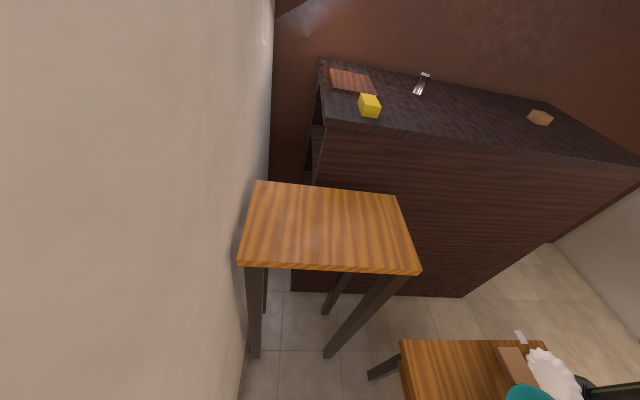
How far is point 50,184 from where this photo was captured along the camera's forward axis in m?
0.152

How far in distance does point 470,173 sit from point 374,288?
74.1cm

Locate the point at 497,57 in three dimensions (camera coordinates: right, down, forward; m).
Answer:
(1.149, -0.923, 1.520)

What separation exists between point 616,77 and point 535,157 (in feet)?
4.536

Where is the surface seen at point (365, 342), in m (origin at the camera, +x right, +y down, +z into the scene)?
(0.366, 1.147, 1.890)

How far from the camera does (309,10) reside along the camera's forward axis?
1.313 meters

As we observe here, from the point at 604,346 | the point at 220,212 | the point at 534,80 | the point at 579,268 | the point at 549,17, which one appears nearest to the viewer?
the point at 220,212

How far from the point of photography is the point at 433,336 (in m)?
2.023

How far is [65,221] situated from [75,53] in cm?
11.6

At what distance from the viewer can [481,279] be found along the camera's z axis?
2.040 m

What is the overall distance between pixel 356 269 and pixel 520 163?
99.8cm

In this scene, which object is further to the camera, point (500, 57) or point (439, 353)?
point (500, 57)

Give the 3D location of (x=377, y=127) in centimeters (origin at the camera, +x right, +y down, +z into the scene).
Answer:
(23.1, -29.1, 94.2)

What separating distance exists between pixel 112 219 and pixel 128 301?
98mm

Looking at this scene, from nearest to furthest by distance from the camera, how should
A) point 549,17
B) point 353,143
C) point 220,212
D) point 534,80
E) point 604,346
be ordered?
point 220,212
point 353,143
point 549,17
point 534,80
point 604,346

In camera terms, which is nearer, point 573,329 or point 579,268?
point 573,329

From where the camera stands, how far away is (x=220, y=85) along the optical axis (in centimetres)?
48.4

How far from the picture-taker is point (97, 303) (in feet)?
0.670

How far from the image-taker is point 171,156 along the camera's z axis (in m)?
0.309

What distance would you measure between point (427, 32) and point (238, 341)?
2055 mm

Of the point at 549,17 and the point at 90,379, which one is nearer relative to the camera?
the point at 90,379

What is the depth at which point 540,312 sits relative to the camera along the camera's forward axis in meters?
2.388

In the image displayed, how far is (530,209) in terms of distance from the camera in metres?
1.381
